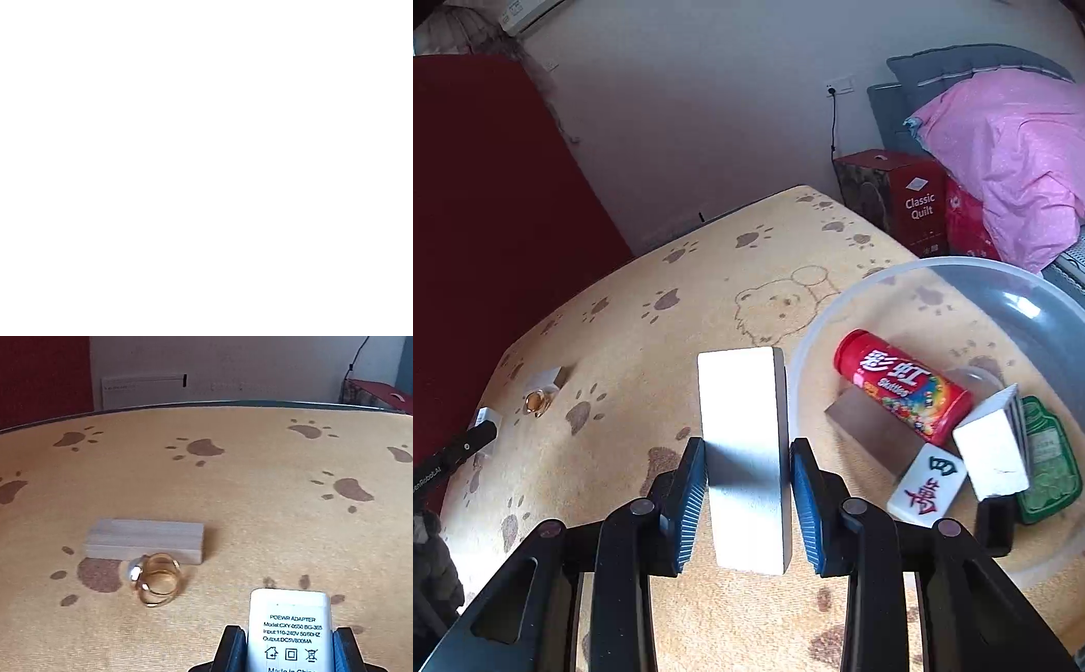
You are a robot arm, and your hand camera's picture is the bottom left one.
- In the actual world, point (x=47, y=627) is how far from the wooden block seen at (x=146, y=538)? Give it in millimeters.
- 94 mm
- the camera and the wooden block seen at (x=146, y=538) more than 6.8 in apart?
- yes
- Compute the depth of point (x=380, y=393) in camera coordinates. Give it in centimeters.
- 137.4 cm
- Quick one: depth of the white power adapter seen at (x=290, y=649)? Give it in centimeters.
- 10.1 cm
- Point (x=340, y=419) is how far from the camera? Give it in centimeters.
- 48.7 cm
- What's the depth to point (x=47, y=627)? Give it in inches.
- 8.1 in
